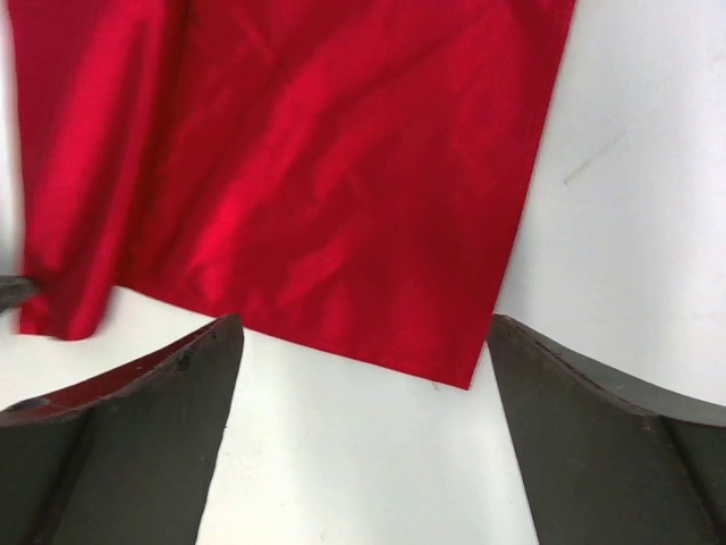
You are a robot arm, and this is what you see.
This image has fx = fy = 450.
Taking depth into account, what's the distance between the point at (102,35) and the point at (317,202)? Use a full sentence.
In the real scene, the point at (102,35) and the point at (317,202) are separated by 189mm, point to point.
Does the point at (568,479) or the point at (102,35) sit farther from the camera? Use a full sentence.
Checking the point at (568,479) against the point at (102,35), the farther from the camera turns out to be the point at (102,35).
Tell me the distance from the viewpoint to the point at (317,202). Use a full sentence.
Along the camera's viewing axis, the point at (317,202) is 253mm out.
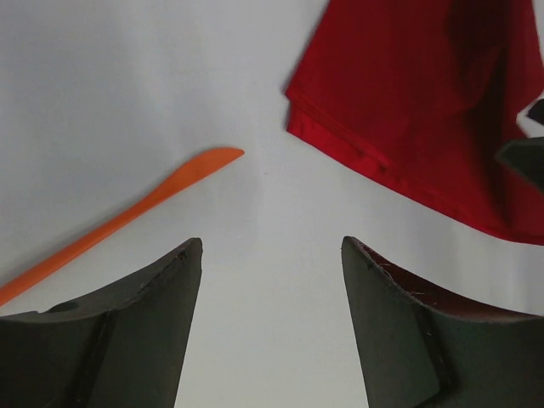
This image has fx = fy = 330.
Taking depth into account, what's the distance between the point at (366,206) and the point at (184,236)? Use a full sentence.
In the real scene, the point at (366,206) and the point at (184,236) are separated by 151mm, point to point.
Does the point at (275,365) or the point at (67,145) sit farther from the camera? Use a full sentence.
Checking the point at (275,365) against the point at (67,145), the farther from the camera turns out to be the point at (275,365).
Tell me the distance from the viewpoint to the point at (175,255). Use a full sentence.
Along the camera's viewing axis, the point at (175,255) is 117mm out.
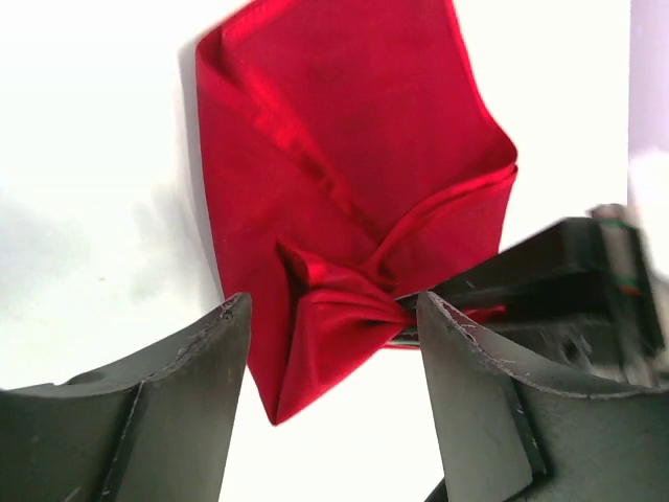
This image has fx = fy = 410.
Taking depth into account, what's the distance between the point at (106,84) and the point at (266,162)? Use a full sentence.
In the real scene, the point at (106,84) and the point at (266,162) are separated by 68mm, point to point.
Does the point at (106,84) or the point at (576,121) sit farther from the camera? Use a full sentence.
Checking the point at (106,84) against the point at (576,121), the farther from the camera turns out to be the point at (576,121).
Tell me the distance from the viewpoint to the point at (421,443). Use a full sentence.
Along the camera's viewing axis, the point at (421,443) is 300mm out.
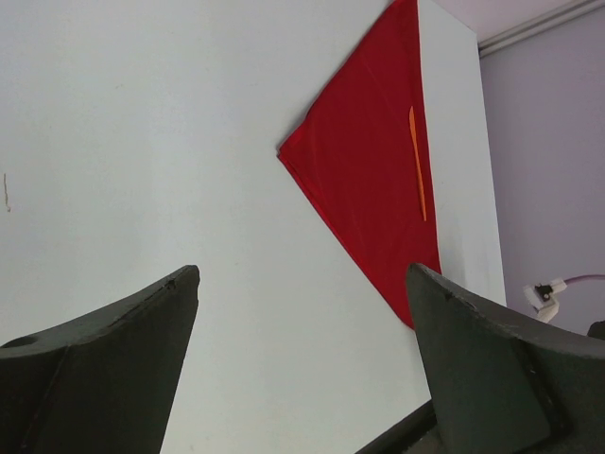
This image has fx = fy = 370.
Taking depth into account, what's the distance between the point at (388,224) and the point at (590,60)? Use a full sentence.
In the real scene, the point at (388,224) and the point at (590,60) are separated by 619mm, point to point.
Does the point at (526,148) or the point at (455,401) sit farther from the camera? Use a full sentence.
Checking the point at (526,148) against the point at (455,401), the farther from the camera turns out to be the point at (526,148).
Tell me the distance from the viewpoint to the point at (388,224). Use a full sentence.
Along the camera's viewing axis, the point at (388,224) is 529mm out.
